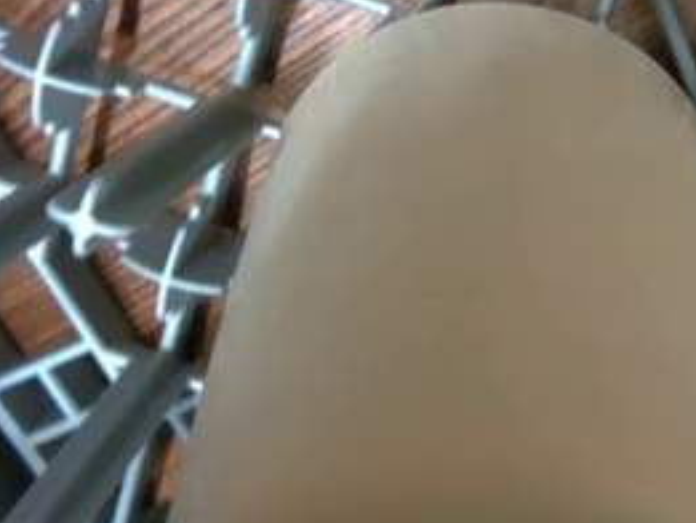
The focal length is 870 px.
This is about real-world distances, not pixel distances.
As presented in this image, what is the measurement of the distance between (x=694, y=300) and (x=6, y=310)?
0.226 metres

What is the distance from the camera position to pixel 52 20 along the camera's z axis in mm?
227

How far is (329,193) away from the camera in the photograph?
88 mm

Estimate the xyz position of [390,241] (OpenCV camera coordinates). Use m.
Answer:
(0.004, -0.002, 0.078)

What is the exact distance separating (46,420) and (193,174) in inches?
4.43

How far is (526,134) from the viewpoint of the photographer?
0.086 meters

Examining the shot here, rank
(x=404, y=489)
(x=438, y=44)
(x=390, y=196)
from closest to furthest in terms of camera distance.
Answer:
(x=404, y=489)
(x=390, y=196)
(x=438, y=44)

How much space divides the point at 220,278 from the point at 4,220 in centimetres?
4.8

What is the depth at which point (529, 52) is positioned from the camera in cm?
10.0

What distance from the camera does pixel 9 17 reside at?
229 mm

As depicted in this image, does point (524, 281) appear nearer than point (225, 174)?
Yes

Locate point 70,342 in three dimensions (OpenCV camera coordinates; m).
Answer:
(-0.073, 0.022, 0.250)

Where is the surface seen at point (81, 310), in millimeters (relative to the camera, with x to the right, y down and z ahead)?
(-68, 13, 241)

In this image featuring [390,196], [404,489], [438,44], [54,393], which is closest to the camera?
[404,489]

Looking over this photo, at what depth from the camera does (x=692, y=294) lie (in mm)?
72

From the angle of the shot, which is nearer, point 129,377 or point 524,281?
point 524,281

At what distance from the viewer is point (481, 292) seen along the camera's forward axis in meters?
0.070

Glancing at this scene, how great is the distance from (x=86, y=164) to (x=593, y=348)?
0.196 meters

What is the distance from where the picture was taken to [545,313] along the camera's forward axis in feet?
0.222

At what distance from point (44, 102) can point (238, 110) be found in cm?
4.2

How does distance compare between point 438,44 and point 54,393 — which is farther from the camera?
point 54,393

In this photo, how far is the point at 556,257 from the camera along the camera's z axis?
2.86 inches
